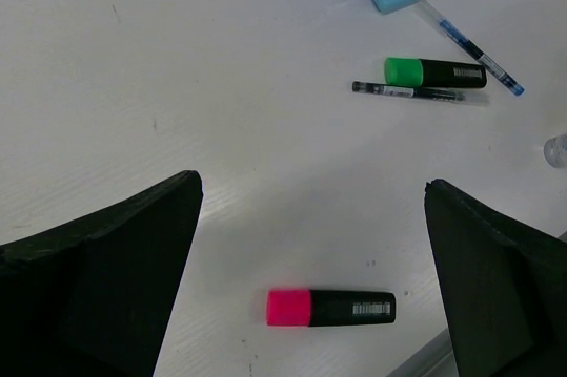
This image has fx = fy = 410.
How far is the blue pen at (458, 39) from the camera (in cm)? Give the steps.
Real size ~ 14.0 cm
Opposite edges: (418, 4), (520, 94)
Apparent size = sqrt((520 - 418)**2 + (94 - 4)**2) = 136 px
Distance from the camera = focal length * real size / apparent size = 410 * 14.0 / 136 = 42.2 cm
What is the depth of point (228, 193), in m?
0.34
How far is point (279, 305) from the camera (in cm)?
31.3
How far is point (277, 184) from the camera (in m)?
0.35
